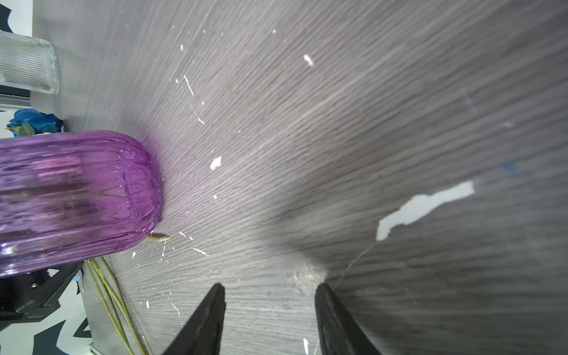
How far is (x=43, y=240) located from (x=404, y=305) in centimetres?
21.6

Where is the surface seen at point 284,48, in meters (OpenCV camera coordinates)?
(0.005, -0.057, 0.094)

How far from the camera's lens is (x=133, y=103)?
0.645 feet

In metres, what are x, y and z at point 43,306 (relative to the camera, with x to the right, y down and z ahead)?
(-0.312, 0.163, 0.267)

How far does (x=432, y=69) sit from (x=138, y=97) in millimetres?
221

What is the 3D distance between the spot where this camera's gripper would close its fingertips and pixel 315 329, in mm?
35

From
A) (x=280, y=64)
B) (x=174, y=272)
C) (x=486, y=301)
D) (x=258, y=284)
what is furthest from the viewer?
(x=174, y=272)

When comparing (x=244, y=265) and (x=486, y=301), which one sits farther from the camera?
(x=244, y=265)

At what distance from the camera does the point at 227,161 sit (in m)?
0.128

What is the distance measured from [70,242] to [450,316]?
221mm

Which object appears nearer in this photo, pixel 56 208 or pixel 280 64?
pixel 280 64

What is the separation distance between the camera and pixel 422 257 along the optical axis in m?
0.072

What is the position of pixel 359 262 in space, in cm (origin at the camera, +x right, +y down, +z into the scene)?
(3.8, 3.4, 8.6)

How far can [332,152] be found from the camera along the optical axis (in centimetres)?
8.7

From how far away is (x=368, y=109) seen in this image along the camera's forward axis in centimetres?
7.6

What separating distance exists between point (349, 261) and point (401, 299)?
0.022 metres

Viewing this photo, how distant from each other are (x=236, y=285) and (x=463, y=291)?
0.395 ft

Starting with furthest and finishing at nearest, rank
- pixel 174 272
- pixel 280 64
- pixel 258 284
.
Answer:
pixel 174 272 → pixel 258 284 → pixel 280 64

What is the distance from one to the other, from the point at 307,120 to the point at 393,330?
0.298 ft

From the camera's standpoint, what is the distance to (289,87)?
0.095 m

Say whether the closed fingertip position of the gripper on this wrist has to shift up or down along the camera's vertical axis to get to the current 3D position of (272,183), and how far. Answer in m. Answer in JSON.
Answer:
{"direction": "up", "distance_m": 0.048}

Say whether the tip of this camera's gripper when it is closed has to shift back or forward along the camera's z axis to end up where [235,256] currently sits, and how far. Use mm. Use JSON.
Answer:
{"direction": "forward", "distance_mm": 41}

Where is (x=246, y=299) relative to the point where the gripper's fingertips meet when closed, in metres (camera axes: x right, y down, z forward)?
(-0.017, 0.027, 0.040)

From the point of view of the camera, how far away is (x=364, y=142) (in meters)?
0.079

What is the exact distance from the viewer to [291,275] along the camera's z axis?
109 millimetres

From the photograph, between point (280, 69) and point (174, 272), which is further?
point (174, 272)

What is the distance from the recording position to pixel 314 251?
0.324 ft
